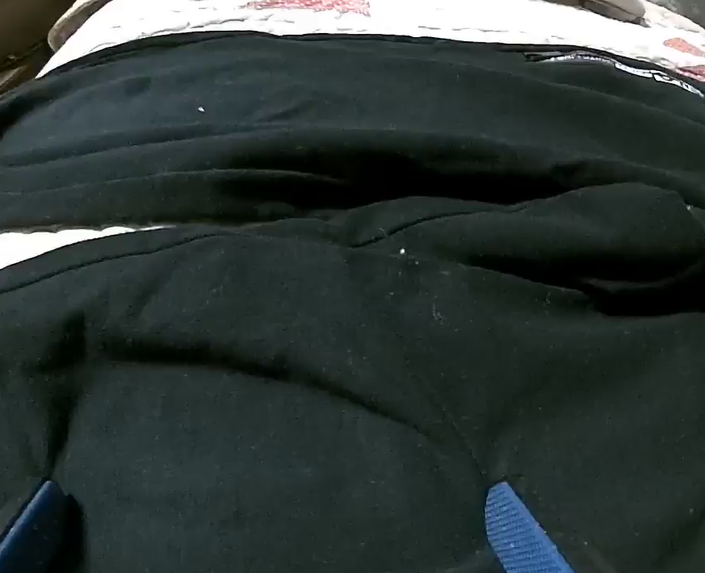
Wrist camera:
Question: Check whether the distance from the camera to the quilted sofa cover at (360, 6) exceeds 16 inches. Answer yes or no.
Answer: no

Question: In three-dimensional space, how far apart are the quilted sofa cover at (360, 6) and the spot at pixel (518, 145)?
Answer: 9.1 inches

Question: Is the spot at pixel (698, 414) nearer than 2 inches to the camera or not? Answer yes or no.
Answer: no

Question: Figure out whether the spot at pixel (536, 428) or the spot at pixel (518, 145) is nearer the camera.
Answer: the spot at pixel (536, 428)

Question: Which is more close to camera, the spot at pixel (435, 247) or the spot at pixel (387, 341)?
Answer: the spot at pixel (387, 341)

